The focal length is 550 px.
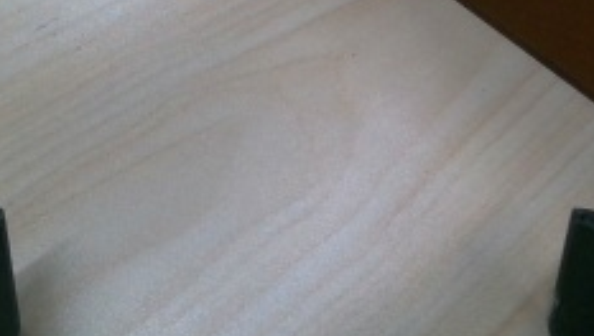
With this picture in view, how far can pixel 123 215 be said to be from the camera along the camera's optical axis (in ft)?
0.387

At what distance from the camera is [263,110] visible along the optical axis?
13.5 cm

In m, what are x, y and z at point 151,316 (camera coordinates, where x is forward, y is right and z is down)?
(0.108, -0.030, 0.030)

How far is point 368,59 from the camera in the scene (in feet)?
0.470

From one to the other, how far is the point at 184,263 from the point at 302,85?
0.053 m

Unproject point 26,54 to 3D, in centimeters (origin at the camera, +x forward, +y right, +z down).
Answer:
(13.3, -6.8, -2.9)

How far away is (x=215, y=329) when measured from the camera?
0.356 ft

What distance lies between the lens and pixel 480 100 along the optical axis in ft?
0.464

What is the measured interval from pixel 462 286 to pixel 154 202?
6.9 centimetres

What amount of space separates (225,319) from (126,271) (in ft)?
0.077

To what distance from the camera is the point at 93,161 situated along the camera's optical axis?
12.3 centimetres

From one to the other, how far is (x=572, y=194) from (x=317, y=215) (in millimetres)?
59

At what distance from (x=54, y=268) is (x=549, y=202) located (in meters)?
0.111

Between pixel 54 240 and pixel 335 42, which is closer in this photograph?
pixel 54 240

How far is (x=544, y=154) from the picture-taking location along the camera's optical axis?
0.138m

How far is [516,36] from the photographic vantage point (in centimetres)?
14.9

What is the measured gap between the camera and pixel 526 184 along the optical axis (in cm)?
13.4

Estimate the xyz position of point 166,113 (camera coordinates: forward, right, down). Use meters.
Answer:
(0.131, -0.032, -0.013)
